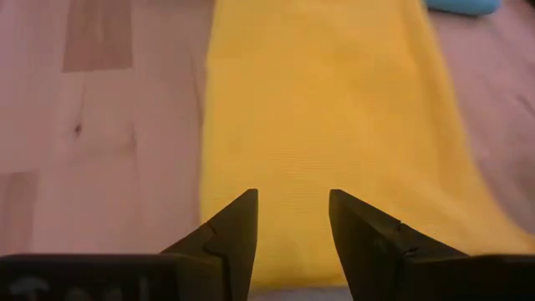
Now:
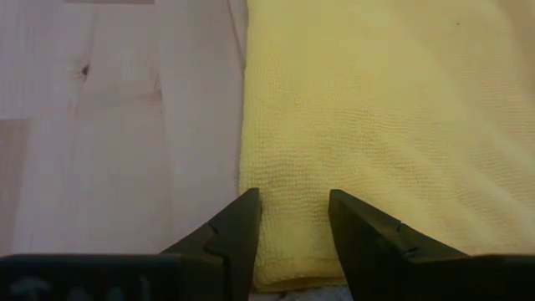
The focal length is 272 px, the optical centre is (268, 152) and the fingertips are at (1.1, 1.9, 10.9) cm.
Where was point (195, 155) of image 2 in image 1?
[160, 193]
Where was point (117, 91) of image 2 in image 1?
[102, 143]
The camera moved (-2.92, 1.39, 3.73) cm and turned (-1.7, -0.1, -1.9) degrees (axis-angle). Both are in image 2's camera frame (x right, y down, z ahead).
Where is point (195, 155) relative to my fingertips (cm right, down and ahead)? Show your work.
Match in image 1: (160, 193)
Lens distortion: small
With the camera's turn undone = (160, 193) rotated by (1.7, 0.1, 1.9) degrees = (160, 181)
Shift in x = 160 - 195 = -35 px
Pixels from centre = 160 - 268 = -108 px
Depth = (focal length * move right - pixels from centre * move ahead) / shift = (272 * (-2.92) - (-108) * 3.73) / (-35) = (-794.24 - (-402.84)) / (-35) = -391.4 / (-35) = 11.2 cm
Right of the camera = (x - centre x) * depth / focal length = (195 - 268) * 11.2 / 272 = -3.0 cm
Down from the camera = (y - centre y) * depth / focal length = (155 - 152) * 11.2 / 272 = 0.1 cm
From the fingertips = (right, down, depth) - fingertips = (-3.0, 0.1, 11.2) - (1.1, 1.9, 10.9) = (-4.1, -1.8, 0.3) cm
Would closing now pinch that exact spot? maybe
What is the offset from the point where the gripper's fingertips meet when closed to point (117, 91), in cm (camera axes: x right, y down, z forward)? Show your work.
Match in image 1: (102, 143)
Lens distortion: small
With the camera's turn undone = (102, 143) rotated by (1.7, 0.1, 1.9) degrees = (103, 129)
Shift in y = 129 - 91 = 38 px
Pixels from centre = 129 - 152 = -23 px
Depth = (focal length * move down - pixels from centre * move ahead) / shift = (272 * 1.39 - (-23) * 3.73) / 38 = (378.08 - (-85.79)) / 38 = 463.87 / 38 = 12.2 cm
Right of the camera = (x - centre x) * depth / focal length = (117 - 268) * 12.2 / 272 = -6.8 cm
Down from the camera = (y - centre y) * depth / focal length = (91 - 152) * 12.2 / 272 = -2.7 cm
From the fingertips = (right, down, depth) - fingertips = (-6.8, -2.7, 12.2) - (1.1, 1.9, 10.9) = (-7.9, -4.6, 1.3) cm
Would closing now pinch that exact spot? no
